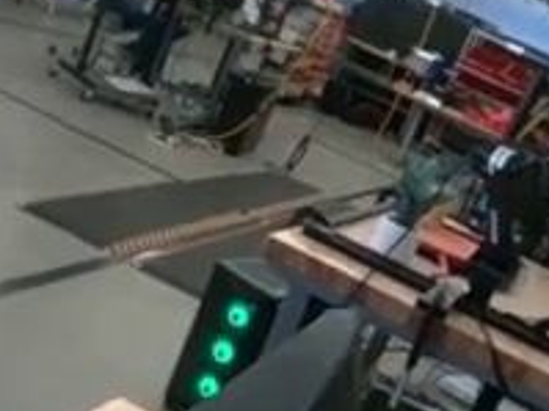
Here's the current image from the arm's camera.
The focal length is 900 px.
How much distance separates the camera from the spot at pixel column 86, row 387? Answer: 2.70 meters.
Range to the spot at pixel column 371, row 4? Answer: 5.67 meters.
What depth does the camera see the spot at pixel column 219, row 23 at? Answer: 5.78 meters.
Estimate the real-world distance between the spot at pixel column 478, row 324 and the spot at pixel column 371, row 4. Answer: 4.21 meters.
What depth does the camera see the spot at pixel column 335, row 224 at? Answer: 2.05 meters.
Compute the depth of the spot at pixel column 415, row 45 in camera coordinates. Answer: 5.58 meters.
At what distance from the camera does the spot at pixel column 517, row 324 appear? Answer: 1.73 meters.
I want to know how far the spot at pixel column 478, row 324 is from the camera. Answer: 1.75 meters.
